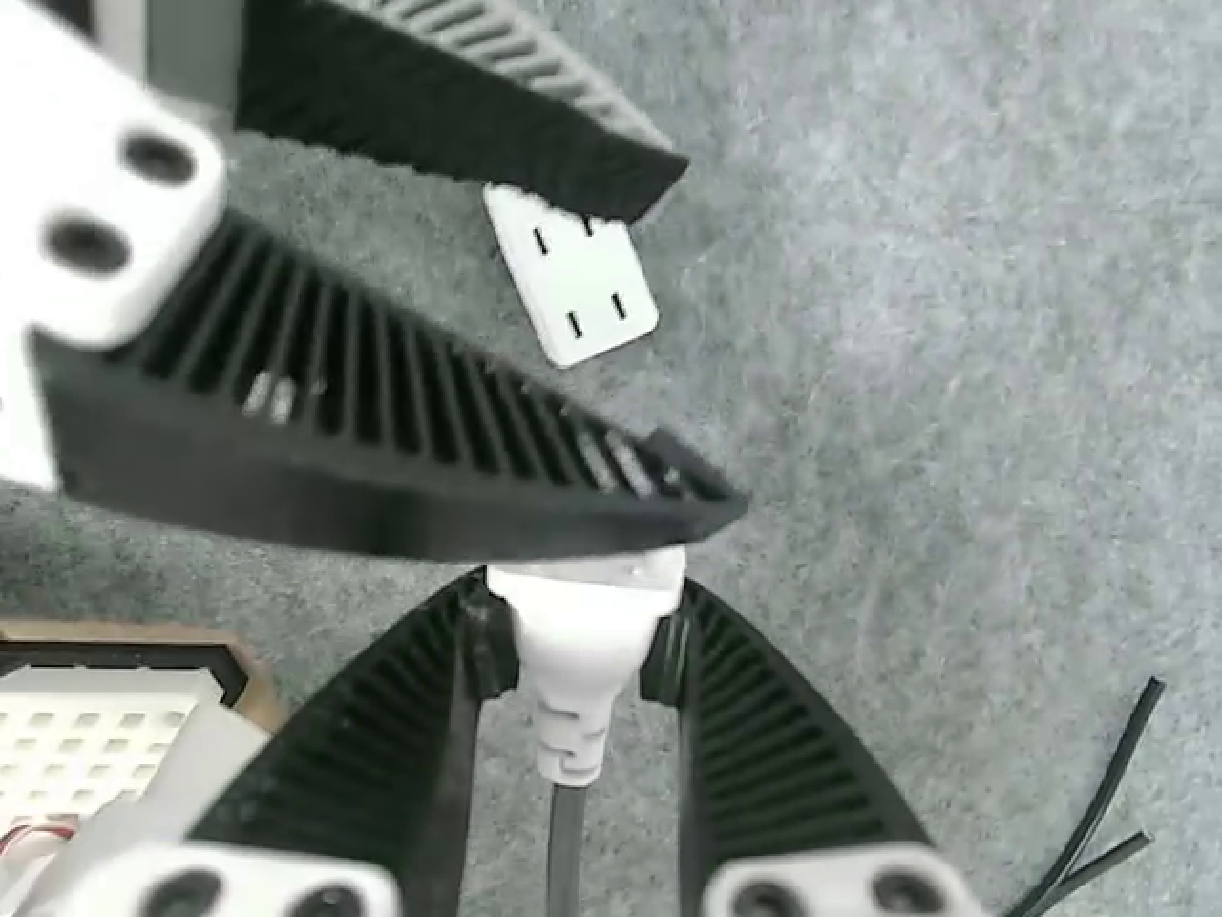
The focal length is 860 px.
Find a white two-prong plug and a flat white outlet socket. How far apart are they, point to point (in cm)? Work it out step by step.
White two-prong plug: at (573, 671), depth ≈ 12.6 cm
Flat white outlet socket: at (573, 289), depth ≈ 23.5 cm
Offset in the image plane ≈ 7.6 cm
Depth offset = 23.5 − 12.6 = 10.9 cm
Total distance = √(offset in the image plane² + depth offset²) = √(7.6² + 10.9²) = 13.3 cm
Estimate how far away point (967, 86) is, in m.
0.246
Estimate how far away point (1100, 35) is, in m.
0.250
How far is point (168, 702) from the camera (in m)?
0.233
